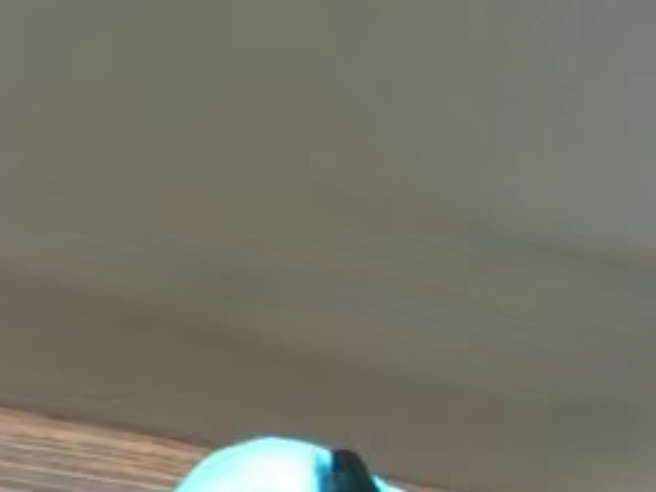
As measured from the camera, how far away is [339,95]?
0.200m

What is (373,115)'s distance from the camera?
8.06 inches

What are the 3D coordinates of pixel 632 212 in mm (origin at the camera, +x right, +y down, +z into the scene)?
(88, -10, 235)

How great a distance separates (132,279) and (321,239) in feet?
0.213

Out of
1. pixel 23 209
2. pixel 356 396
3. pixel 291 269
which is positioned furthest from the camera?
pixel 356 396

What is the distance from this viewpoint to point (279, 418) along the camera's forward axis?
1.115 feet

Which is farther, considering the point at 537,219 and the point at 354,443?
the point at 354,443

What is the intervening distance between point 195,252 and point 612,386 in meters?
0.172

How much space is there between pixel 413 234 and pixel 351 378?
90mm

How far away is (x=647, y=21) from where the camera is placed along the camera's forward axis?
0.595ft

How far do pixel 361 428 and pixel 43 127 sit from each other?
19.7cm

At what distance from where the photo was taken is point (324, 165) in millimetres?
219

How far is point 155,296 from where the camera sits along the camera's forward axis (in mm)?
270

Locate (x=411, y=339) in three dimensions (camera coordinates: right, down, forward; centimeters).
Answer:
(2.9, 3.3, 29.0)

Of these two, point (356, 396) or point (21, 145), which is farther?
point (356, 396)

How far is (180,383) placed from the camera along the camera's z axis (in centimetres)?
31.7

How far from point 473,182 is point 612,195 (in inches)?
1.59

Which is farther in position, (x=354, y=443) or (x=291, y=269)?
(x=354, y=443)

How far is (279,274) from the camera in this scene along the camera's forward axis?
0.259m

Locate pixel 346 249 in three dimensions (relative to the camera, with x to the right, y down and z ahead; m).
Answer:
(0.006, 0.001, 0.249)

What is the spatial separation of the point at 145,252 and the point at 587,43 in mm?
142

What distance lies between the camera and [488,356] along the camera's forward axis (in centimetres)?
29.9

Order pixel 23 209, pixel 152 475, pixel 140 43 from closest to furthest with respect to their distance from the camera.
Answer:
1. pixel 140 43
2. pixel 23 209
3. pixel 152 475
